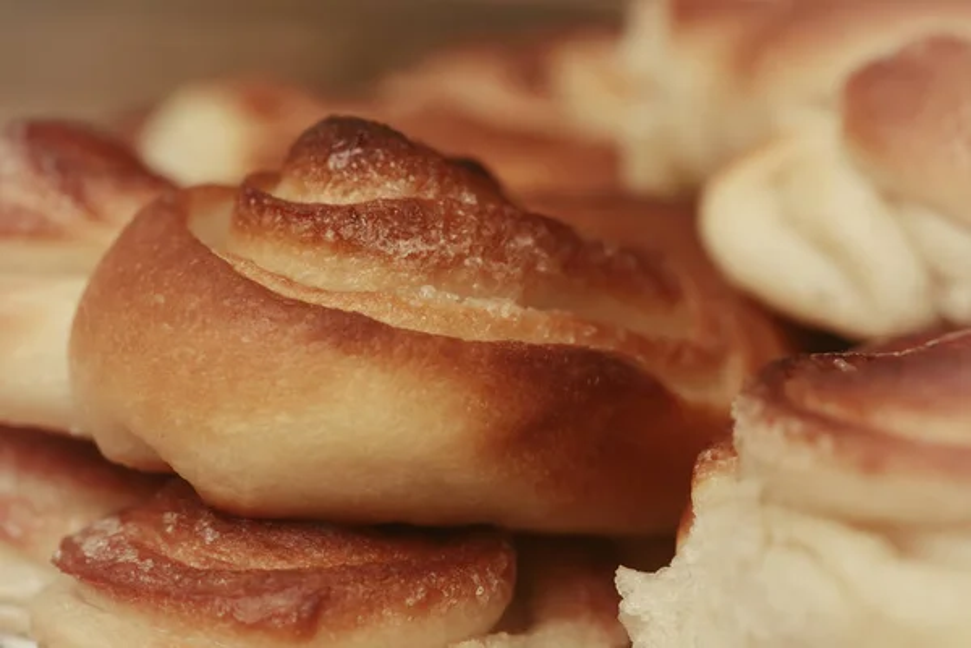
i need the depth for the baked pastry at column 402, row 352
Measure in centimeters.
Roughly 24.5 cm from the viewpoint.
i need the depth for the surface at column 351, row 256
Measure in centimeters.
Roughly 25.5 cm from the viewpoint.
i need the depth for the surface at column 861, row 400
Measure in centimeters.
Roughly 22.3 cm from the viewpoint.
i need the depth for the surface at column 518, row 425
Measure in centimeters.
Roughly 25.1 cm from the viewpoint.
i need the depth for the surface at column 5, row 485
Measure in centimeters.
Roughly 27.8 cm from the viewpoint.
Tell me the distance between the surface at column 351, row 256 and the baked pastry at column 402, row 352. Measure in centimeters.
Around 1.7 cm.
